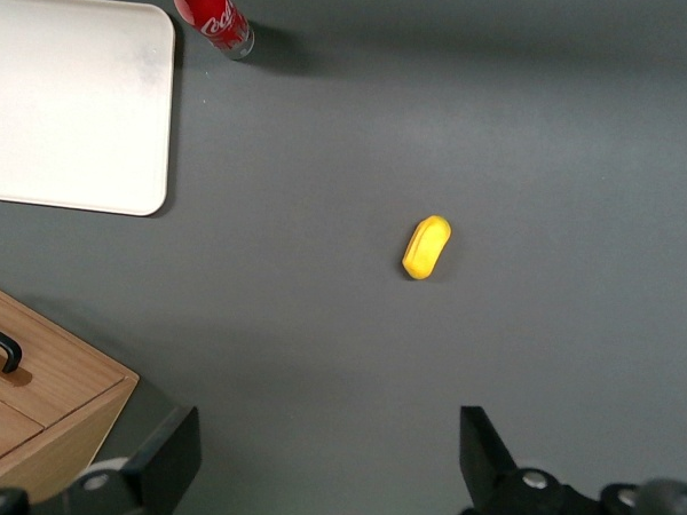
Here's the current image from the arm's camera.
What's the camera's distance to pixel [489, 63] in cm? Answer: The distance from the camera to pixel [489, 63] is 55.0 centimetres.
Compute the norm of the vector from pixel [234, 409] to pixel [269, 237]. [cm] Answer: The distance of pixel [234, 409] from pixel [269, 237] is about 24.7 centimetres.
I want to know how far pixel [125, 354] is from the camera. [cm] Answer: Along the camera's viewing axis, pixel [125, 354] is 61.4 centimetres out.
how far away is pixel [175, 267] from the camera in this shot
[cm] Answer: The z-distance from the camera to pixel [175, 267] is 59.7 centimetres.
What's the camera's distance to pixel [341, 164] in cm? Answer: Judging by eye, pixel [341, 164] is 57.1 centimetres from the camera.
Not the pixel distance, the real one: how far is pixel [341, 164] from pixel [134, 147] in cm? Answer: A straight line from pixel [341, 164] to pixel [134, 147] would be 27.2 centimetres long.
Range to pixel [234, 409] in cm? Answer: From where the picture was taken, pixel [234, 409] is about 61.5 centimetres away.
